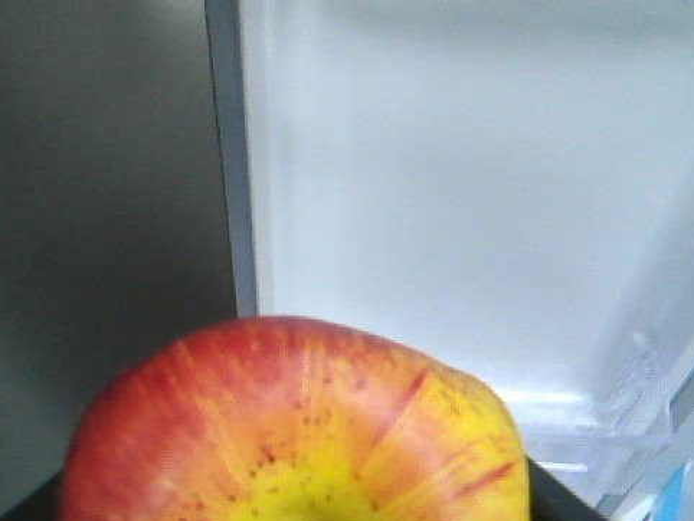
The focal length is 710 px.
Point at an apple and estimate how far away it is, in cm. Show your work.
Position in the image: (297, 503)
Edge pixels: (59, 503), (529, 503)
Apparent size = 529 - 59 = 470 px
Actual size ≈ 5.6 cm
Distance = focal length * actual size / apparent size = 710 * 5.6 / 470 = 8.5 cm
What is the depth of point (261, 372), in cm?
8.7
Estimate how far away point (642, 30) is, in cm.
36.6
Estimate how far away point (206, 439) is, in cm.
8.2
